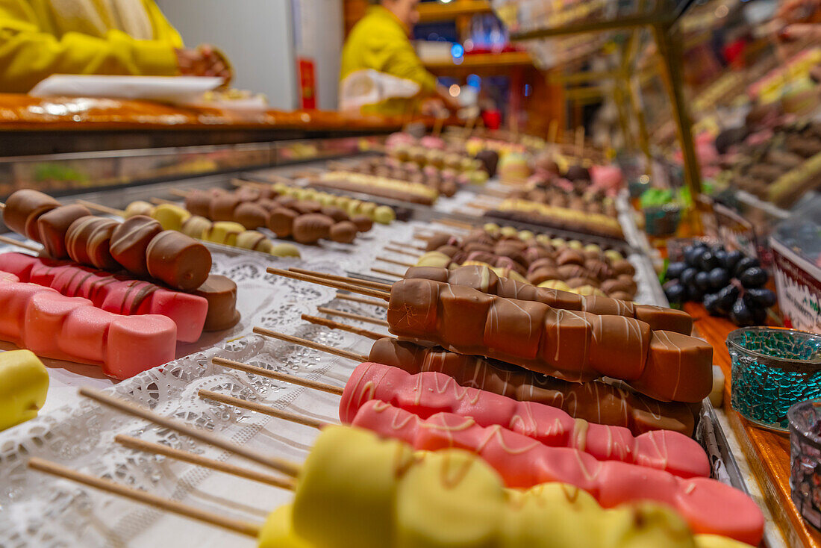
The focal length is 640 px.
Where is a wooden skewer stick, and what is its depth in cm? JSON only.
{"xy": [145, 498], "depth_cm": 22.7}
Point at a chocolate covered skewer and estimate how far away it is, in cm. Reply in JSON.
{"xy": [523, 386], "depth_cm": 30.6}
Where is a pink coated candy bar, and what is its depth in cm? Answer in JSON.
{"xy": [519, 418], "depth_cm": 28.1}
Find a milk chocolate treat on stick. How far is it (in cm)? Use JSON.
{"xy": [550, 338], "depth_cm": 30.3}
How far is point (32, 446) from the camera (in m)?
0.263
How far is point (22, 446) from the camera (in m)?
0.262
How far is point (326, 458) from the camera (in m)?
0.206
